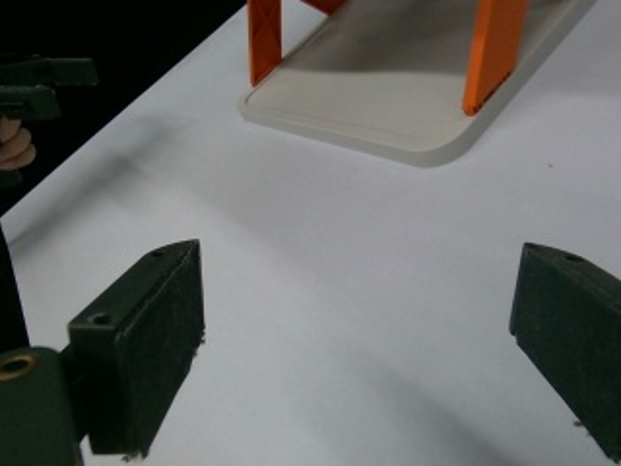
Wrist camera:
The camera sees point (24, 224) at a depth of 19.9 inches.
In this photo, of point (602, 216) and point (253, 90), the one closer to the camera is point (602, 216).
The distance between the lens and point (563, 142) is 7.5 inches.
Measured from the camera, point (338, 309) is 7.6 inches away.
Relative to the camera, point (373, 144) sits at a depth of 9.7 inches.
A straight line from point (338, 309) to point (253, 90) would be 10.4 inches long.
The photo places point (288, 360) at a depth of 7.5 inches.
